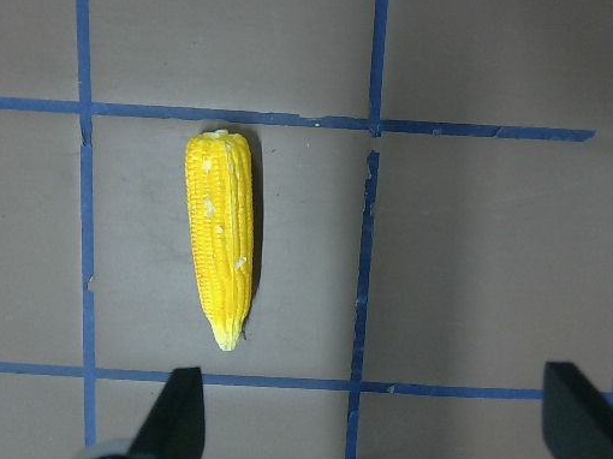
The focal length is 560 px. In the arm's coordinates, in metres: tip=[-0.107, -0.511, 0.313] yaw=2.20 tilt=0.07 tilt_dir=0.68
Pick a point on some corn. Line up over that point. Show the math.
Corn: pixel (219, 179)
Going straight down, the gripper lands at: (338, 181)
Offset right in the image: about -0.091 m
Offset up in the image: about 0.012 m
Image right, in the arm's axes = (cos(yaw), sin(yaw)) = (cos(2.20), sin(2.20)) = (-0.589, 0.808)
Image up, in the arm's axes = (-sin(yaw), cos(yaw)) = (-0.808, -0.589)
Move = offset right * image right + offset up * image up = -0.091 * (-0.589, 0.808) + 0.012 * (-0.808, -0.589) = (0.044, -0.081) m
Target = tip + move = (-0.107, -0.511) + (0.044, -0.081) = (-0.063, -0.592) m
Length of the move = sqrt(0.044^2 + (-0.081)^2) = 0.092 m
Lined up before moving (within 0.02 m)? 0.092 >= 0.02, so no
